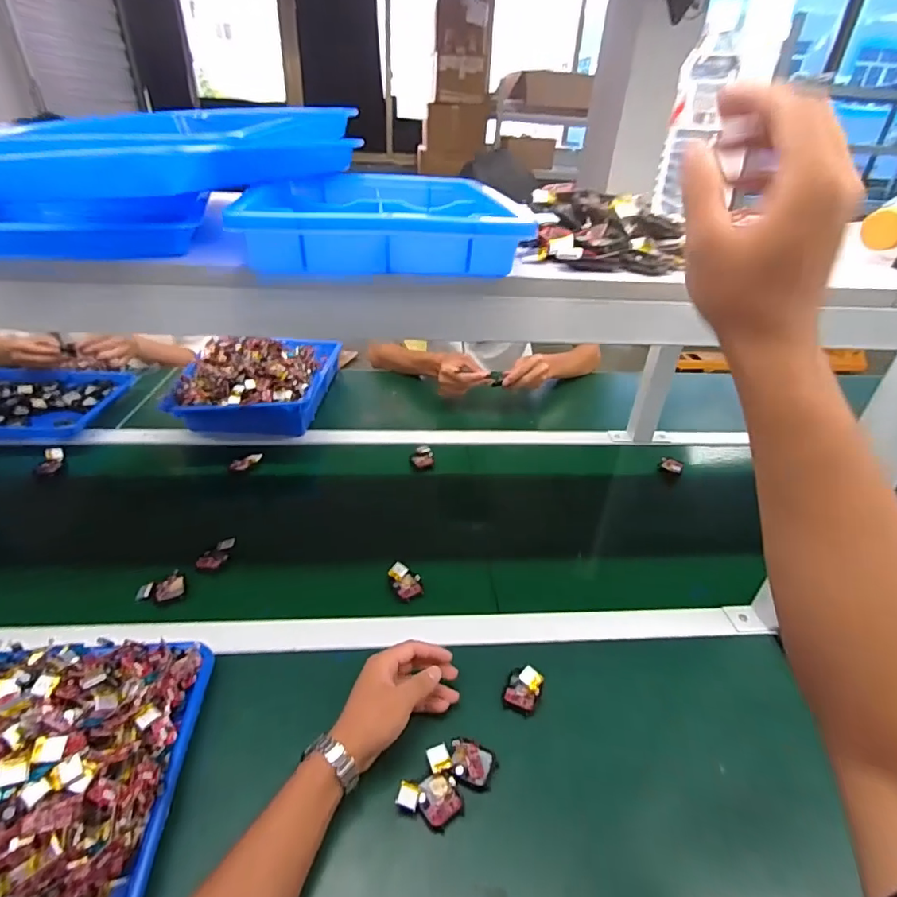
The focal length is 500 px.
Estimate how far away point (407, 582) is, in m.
0.66
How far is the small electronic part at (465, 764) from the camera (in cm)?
48.5
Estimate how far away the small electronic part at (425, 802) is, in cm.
45.5
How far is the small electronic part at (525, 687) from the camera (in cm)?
54.5
